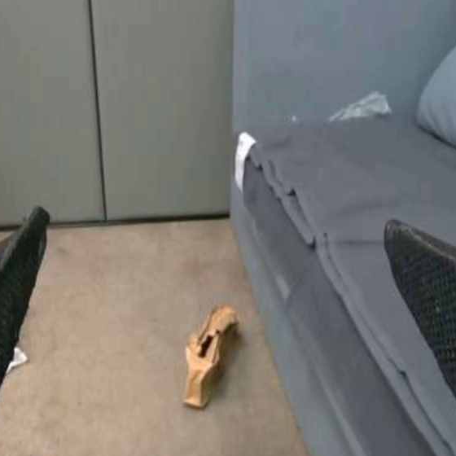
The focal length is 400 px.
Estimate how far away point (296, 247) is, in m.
0.517
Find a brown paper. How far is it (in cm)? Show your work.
Position in the image: (206, 346)
Edge pixels: (187, 347), (222, 361)
Apparent size = √((222 - 187)² + (361 - 347)²) = 38 px
Real size ≈ 6.8 cm
Depth = focal length × real size / apparent size = 400 × 6.8 / 38 = 71.6 cm
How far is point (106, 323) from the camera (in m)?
0.877
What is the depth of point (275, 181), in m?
0.631
